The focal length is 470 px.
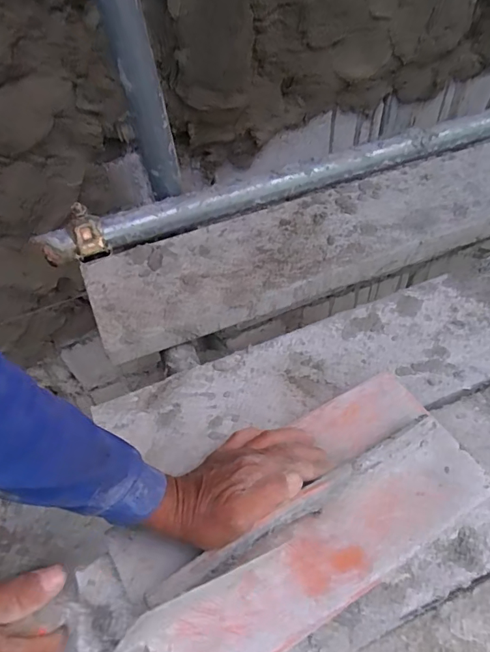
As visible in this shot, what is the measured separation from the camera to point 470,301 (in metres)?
0.57

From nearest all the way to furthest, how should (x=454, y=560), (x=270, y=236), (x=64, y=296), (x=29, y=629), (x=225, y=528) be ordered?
1. (x=29, y=629)
2. (x=225, y=528)
3. (x=454, y=560)
4. (x=270, y=236)
5. (x=64, y=296)

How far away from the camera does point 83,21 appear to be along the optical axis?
2.029 feet

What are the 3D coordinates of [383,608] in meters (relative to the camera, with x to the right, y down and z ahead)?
(0.114, 0.233, 0.380)

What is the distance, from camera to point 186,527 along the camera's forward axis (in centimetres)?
36.4

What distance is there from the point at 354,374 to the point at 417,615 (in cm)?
23.6

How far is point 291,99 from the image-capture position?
0.83 meters

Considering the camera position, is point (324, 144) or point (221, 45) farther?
point (324, 144)

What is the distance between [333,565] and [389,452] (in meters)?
0.11

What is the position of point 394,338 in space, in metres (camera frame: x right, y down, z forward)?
(0.176, 0.015, 0.550)

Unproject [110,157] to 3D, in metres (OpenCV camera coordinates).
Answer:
(-0.223, -0.280, 0.791)

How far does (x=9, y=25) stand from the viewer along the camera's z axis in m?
0.60

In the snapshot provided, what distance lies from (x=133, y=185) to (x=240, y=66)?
27.3 cm

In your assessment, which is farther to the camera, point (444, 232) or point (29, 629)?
point (444, 232)

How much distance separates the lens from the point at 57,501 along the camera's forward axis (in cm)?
33.5

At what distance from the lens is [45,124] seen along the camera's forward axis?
27.80 inches

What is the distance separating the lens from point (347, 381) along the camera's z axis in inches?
20.53

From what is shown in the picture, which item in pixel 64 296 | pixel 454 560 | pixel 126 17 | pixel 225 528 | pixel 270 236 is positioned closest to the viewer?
pixel 225 528

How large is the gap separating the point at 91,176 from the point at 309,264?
42.9 cm

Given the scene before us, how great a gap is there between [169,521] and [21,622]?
114 mm

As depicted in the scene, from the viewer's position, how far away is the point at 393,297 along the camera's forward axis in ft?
1.90

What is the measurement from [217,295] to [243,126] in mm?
376

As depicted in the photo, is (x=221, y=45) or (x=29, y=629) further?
(x=221, y=45)
